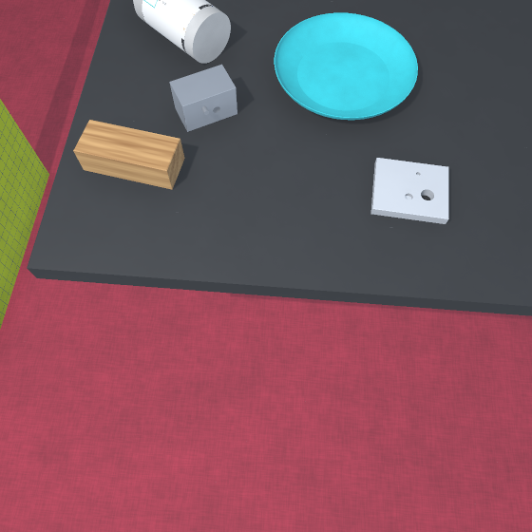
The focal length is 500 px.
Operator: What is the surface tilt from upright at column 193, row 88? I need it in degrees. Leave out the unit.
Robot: 90
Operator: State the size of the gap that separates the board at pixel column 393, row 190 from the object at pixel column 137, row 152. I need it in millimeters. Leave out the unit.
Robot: 215
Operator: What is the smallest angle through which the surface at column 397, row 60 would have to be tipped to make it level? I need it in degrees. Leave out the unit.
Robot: 26
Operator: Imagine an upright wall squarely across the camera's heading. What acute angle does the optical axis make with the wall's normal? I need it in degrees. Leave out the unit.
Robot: 65
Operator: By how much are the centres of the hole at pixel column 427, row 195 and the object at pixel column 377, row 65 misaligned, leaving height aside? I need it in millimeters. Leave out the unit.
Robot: 199
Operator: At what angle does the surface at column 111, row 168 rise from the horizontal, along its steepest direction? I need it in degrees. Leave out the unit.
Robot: 90
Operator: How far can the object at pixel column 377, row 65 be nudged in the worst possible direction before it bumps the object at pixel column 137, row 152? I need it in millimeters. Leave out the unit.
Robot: 141
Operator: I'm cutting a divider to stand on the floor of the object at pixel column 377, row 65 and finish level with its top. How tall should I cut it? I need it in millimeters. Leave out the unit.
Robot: 20
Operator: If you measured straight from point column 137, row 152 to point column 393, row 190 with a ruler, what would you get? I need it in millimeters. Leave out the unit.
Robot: 278
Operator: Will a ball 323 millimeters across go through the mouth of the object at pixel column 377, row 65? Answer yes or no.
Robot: No
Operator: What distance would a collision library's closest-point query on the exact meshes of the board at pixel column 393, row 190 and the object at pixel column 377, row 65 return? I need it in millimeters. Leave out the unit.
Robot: 50
